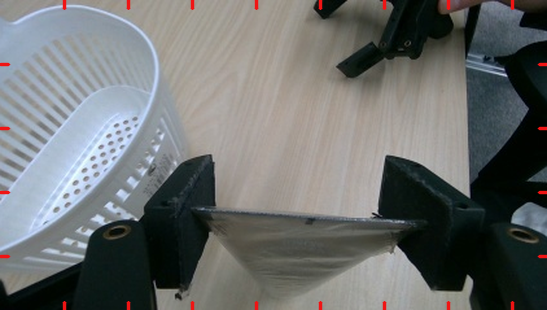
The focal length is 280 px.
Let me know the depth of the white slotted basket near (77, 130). 233 mm.
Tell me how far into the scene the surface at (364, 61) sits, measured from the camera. 269 mm.
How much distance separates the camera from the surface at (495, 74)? 1174 mm.
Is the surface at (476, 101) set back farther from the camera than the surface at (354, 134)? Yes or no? Yes.
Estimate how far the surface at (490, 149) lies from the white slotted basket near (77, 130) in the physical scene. 1228 mm.
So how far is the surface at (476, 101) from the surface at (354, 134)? 1133 mm.
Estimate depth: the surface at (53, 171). 221 mm.
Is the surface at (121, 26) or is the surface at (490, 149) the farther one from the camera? The surface at (490, 149).
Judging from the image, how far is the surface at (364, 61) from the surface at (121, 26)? 206 mm.
